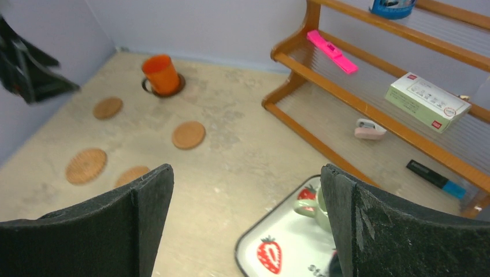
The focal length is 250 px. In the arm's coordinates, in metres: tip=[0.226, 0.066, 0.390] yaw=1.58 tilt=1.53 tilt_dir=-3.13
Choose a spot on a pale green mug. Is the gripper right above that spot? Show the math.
Pale green mug: at (319, 213)
Where the gripper would land: (280, 273)
Gap right in the image ≈ 0.079 m
Gap up in the image ≈ 0.085 m
Image right, in the arm's axes = (cos(yaw), sin(yaw)) = (cos(1.58), sin(1.58)) = (-0.009, 1.000)
Image up, in the arm's axes = (-sin(yaw), cos(yaw)) = (-1.000, -0.009)
Move = gap right × image right + gap up × image up = 0.079 × (-0.009, 1.000) + 0.085 × (-1.000, -0.009) = (-0.086, 0.078) m
Target = tip + move = (0.226, 0.066) + (-0.086, 0.078) = (0.140, 0.144) m
Distance to move = √((-0.086)² + 0.078²) = 0.116 m
Lined up (within 0.02 m)? 0.116 ≥ 0.02, so no
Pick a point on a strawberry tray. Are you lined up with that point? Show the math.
Strawberry tray: at (285, 247)
Where the gripper would land: (280, 273)
Gap right in the image ≈ 0.012 m
Gap up in the image ≈ 0.044 m
Image right, in the arm's axes = (cos(yaw), sin(yaw)) = (cos(1.58), sin(1.58)) = (-0.009, 1.000)
Image up, in the arm's axes = (-sin(yaw), cos(yaw)) = (-1.000, -0.009)
Move = gap right × image right + gap up × image up = 0.012 × (-0.009, 1.000) + 0.044 × (-1.000, -0.009) = (-0.044, 0.012) m
Target = tip + move = (0.226, 0.066) + (-0.044, 0.012) = (0.182, 0.078) m
Distance to move = √((-0.044)² + 0.012²) = 0.046 m
Lined up (within 0.02 m)? 0.046 ≥ 0.02, so no
